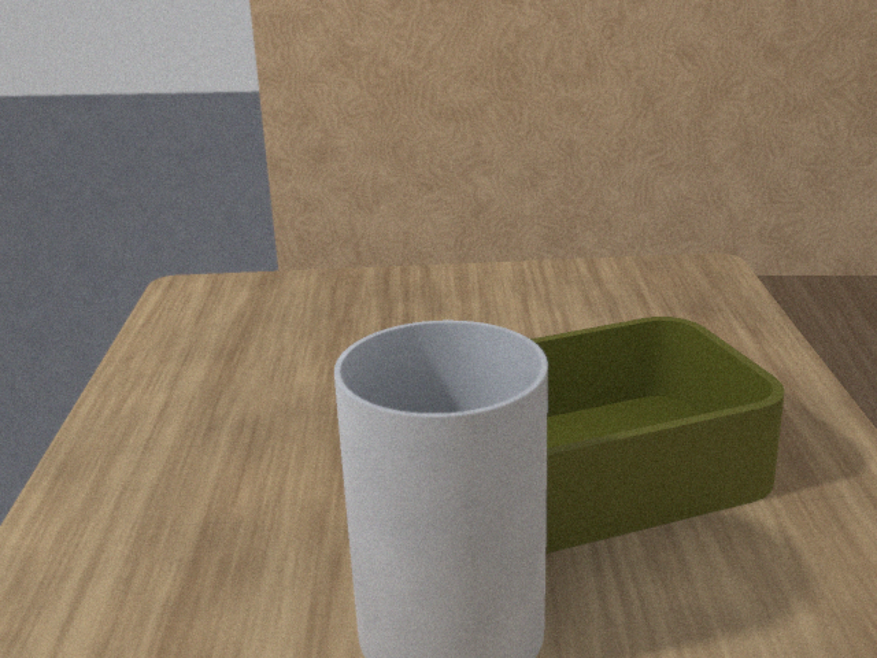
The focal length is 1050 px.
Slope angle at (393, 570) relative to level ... 90°
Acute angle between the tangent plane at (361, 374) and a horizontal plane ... 90°
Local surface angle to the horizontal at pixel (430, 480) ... 90°
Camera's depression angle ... 25°
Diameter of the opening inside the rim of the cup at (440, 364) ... 5.6 centimetres
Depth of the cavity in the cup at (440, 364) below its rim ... 8.7 centimetres
